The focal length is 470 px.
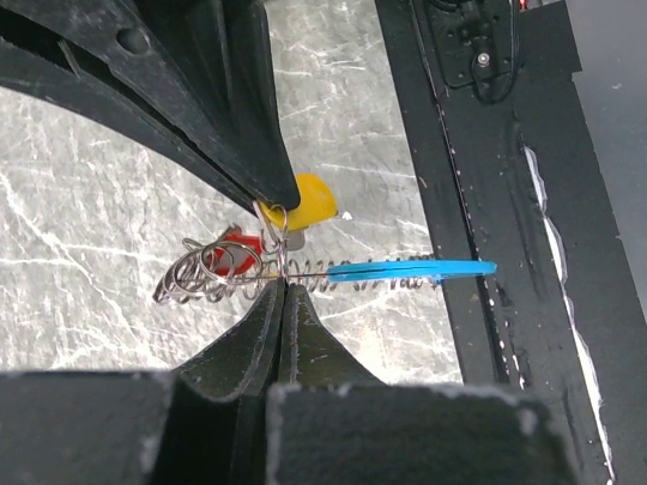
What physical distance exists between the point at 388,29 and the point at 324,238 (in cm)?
21.6

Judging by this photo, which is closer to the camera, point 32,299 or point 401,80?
point 401,80

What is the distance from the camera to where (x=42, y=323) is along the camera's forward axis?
1.802 feet

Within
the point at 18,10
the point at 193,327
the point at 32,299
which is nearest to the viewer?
the point at 18,10

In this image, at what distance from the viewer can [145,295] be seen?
1.692 ft

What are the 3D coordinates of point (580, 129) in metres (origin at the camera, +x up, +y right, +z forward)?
(0.098, 0.224, 0.412)

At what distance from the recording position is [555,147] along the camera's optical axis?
1.365ft

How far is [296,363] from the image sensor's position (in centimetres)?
8.5

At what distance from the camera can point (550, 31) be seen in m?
0.418

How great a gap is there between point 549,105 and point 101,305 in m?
0.507

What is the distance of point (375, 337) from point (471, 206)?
15.2 centimetres

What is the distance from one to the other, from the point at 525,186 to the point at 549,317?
0.118 m

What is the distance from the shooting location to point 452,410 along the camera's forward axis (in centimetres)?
3.3

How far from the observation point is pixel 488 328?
0.435 m

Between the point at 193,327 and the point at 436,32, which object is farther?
the point at 193,327

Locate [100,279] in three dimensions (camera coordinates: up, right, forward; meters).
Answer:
(-0.043, -0.257, 0.530)

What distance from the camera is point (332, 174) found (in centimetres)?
46.8

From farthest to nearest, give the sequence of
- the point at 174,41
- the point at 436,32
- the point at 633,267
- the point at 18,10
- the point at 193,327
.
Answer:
the point at 193,327
the point at 436,32
the point at 633,267
the point at 174,41
the point at 18,10

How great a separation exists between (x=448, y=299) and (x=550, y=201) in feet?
0.410

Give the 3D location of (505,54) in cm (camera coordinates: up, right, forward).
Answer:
(16.9, 16.3, 42.1)

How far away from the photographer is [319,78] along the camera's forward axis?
47.3cm

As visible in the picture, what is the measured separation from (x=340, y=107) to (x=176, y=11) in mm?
333

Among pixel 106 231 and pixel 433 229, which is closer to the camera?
pixel 433 229
